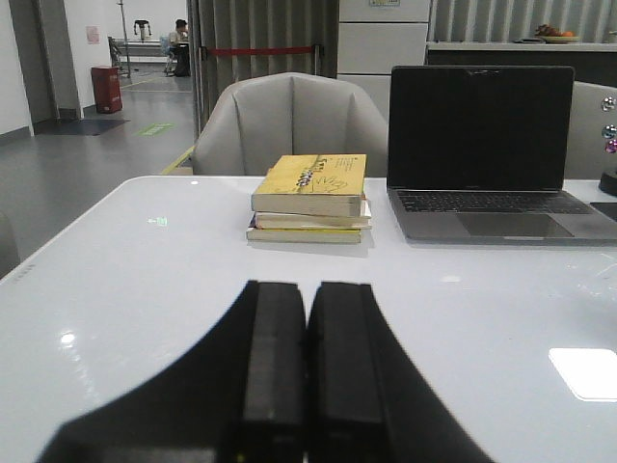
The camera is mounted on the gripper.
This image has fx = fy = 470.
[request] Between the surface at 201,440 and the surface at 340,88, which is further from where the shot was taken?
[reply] surface at 340,88
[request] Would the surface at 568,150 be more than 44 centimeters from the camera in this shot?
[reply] yes
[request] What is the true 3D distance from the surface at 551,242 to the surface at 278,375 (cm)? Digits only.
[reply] 64
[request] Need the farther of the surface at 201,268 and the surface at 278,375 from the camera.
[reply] surface at 201,268
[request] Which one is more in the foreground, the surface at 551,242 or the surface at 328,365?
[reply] surface at 328,365
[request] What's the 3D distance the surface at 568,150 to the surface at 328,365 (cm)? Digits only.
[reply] 117
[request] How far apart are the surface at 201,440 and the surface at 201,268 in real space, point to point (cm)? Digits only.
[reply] 51
